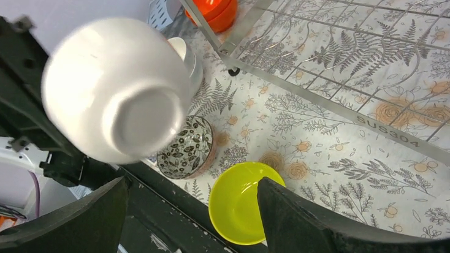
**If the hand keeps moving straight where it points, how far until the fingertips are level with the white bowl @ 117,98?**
39 mm

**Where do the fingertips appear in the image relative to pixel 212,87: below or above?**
below

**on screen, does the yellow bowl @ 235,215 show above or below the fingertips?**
below

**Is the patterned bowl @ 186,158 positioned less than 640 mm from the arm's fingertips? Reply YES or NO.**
YES

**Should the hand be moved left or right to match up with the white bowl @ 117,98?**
left

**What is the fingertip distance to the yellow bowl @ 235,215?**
266 mm

